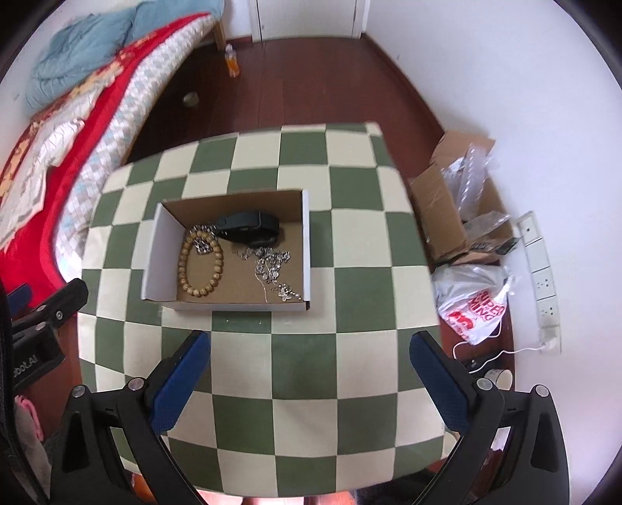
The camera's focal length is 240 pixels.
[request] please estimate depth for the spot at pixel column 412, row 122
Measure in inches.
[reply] 37
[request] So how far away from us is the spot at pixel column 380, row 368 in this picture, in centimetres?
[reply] 25
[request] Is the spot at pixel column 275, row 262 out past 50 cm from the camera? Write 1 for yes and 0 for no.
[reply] 0
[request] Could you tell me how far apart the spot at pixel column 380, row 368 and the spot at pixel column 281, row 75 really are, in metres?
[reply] 1.48
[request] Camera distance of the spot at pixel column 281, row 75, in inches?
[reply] 42
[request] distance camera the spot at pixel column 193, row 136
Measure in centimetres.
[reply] 91
